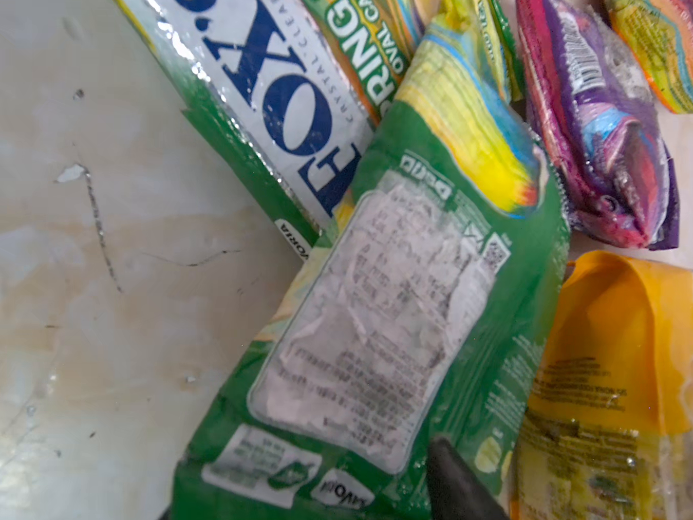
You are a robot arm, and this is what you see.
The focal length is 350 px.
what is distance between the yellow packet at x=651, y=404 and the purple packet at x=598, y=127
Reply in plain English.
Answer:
A straight line from the yellow packet at x=651, y=404 to the purple packet at x=598, y=127 would be 4.0 inches long.
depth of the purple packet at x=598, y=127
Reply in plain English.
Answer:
Relative to the camera, the purple packet at x=598, y=127 sits at a depth of 5.8 inches.
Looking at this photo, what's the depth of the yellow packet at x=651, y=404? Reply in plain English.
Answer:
From the lens, the yellow packet at x=651, y=404 is about 5.3 inches away.
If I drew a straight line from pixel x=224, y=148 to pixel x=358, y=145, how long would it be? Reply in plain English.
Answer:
The Euclidean distance from pixel x=224, y=148 to pixel x=358, y=145 measures 1.6 inches.
